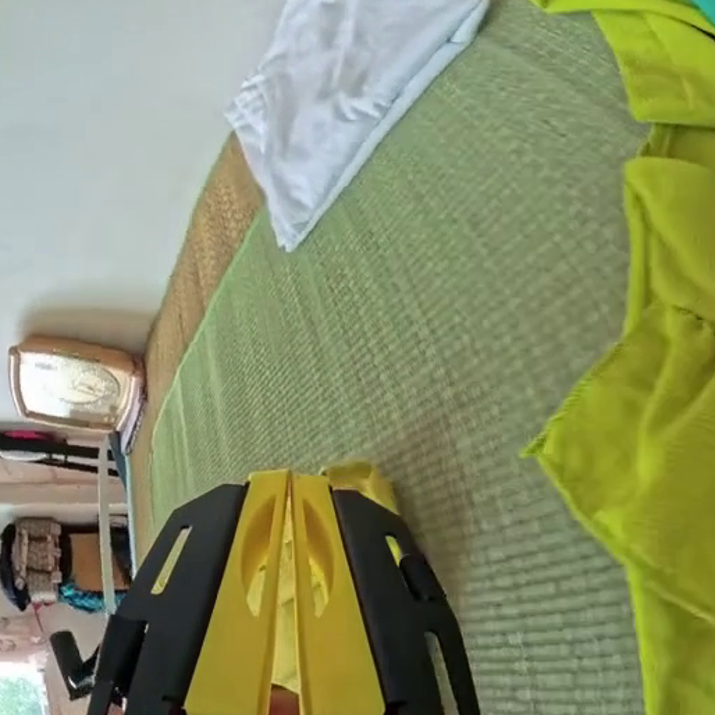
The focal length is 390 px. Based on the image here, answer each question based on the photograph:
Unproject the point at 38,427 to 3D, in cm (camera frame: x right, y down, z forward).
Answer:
(-106.3, 16.1, 102.0)

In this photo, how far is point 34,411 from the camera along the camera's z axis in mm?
873

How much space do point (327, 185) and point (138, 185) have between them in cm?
46.3

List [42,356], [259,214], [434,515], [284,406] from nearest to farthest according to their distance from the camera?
[434,515] → [284,406] → [259,214] → [42,356]

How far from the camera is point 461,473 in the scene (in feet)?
0.65

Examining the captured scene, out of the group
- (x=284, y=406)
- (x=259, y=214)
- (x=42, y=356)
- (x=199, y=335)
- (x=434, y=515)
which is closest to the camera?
(x=434, y=515)

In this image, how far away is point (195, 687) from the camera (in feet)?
0.14

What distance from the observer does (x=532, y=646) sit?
0.452ft

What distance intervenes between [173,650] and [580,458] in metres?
0.14

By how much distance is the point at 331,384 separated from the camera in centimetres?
30.5

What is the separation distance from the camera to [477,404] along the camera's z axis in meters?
0.20

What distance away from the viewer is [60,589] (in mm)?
1529

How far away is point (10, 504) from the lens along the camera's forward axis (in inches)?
55.61

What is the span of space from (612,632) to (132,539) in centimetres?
116.4

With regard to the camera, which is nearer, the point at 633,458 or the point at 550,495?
the point at 633,458

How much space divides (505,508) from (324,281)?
23.0 cm

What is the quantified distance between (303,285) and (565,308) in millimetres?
237

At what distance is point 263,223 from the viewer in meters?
0.44

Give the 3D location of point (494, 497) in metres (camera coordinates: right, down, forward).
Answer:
(0.069, 0.064, 0.179)

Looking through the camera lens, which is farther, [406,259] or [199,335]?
[199,335]

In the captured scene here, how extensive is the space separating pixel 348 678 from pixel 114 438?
4.193 feet

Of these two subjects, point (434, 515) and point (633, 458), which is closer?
point (633, 458)

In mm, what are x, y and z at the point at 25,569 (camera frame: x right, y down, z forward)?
(-1796, 1017, 1373)
